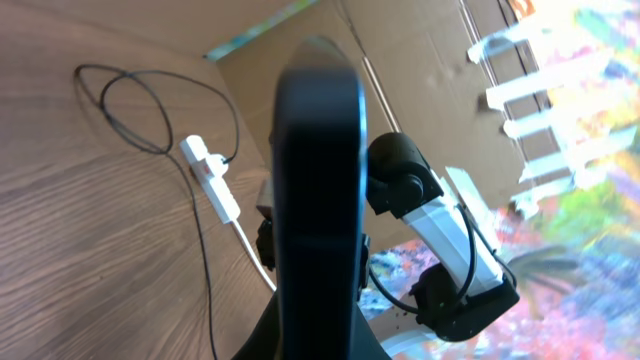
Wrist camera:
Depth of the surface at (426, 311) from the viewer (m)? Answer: I'd estimate 0.460 m.
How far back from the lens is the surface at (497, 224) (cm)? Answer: Roughly 104.3 cm from the viewpoint.
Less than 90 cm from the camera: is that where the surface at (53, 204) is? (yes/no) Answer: yes
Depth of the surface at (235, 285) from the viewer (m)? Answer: Around 0.678 m.
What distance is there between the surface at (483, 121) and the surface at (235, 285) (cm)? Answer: Roughly 83.7 cm in a straight line.
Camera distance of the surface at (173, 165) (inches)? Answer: The surface at (173, 165) sits about 25.8 in away.
